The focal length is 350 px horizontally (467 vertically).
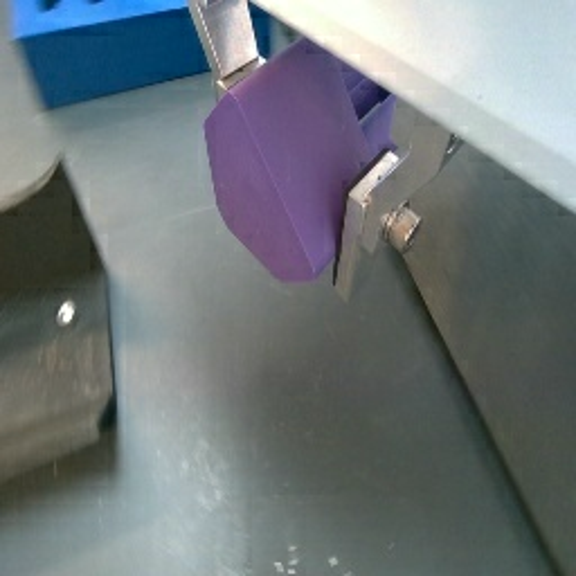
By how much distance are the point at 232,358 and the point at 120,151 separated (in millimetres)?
180

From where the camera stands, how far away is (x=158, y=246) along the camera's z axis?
0.845ft

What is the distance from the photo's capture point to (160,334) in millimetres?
227

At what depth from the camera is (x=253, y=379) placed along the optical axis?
0.22 meters

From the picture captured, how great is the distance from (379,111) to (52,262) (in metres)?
0.20

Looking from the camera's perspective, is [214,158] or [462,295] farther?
[462,295]

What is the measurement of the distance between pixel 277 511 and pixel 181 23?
31.9cm

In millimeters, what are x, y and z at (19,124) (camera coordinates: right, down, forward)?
(-230, -108, 305)

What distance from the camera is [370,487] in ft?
0.64

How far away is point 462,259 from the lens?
0.752ft

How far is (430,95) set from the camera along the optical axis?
0.07m

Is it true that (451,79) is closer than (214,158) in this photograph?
Yes

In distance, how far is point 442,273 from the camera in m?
0.24

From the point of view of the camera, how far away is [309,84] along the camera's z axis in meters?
0.12

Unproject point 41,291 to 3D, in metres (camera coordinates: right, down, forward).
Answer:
(-0.155, 0.002, 0.224)

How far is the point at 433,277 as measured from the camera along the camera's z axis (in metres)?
0.24

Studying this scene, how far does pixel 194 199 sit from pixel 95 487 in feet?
0.55

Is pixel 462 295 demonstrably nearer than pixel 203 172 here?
Yes

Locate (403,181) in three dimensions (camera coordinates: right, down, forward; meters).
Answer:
(0.035, -0.023, 0.101)

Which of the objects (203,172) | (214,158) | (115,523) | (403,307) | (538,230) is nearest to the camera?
(214,158)

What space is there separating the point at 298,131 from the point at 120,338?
6.46 inches

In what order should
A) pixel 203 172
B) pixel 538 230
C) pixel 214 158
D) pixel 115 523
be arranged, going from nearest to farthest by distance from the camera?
pixel 214 158, pixel 115 523, pixel 538 230, pixel 203 172

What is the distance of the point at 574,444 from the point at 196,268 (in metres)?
0.23
